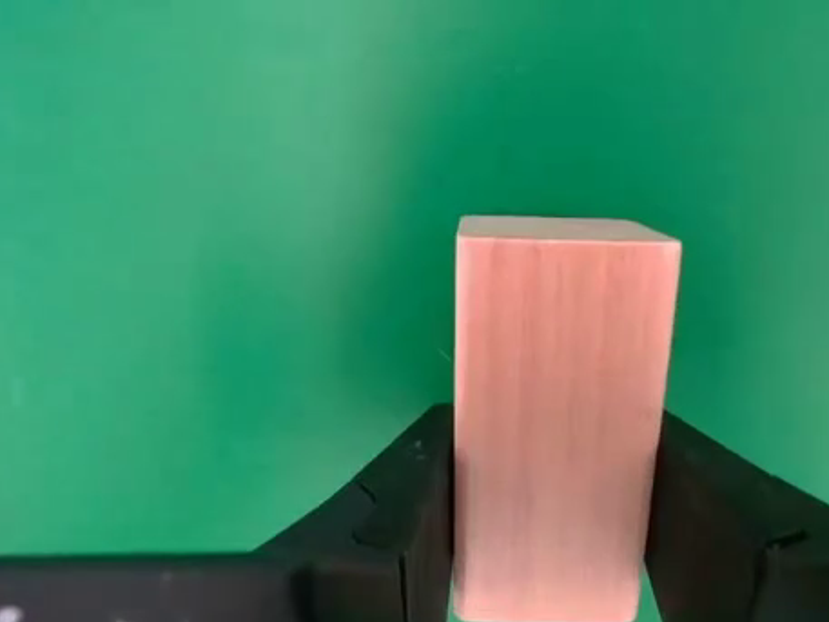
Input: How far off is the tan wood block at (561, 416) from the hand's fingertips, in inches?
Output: 1.2
